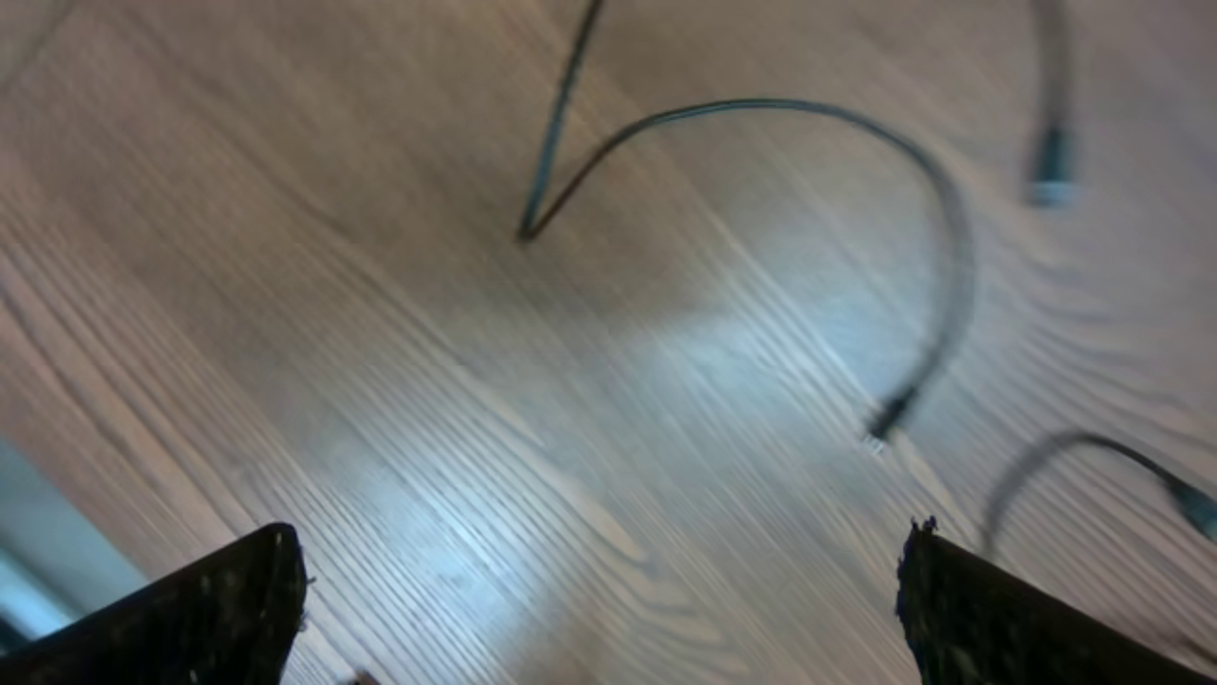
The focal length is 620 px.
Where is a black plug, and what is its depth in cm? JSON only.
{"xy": [1050, 189], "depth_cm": 31.9}
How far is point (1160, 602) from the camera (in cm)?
35.0
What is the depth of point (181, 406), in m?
0.376
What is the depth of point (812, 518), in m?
0.358
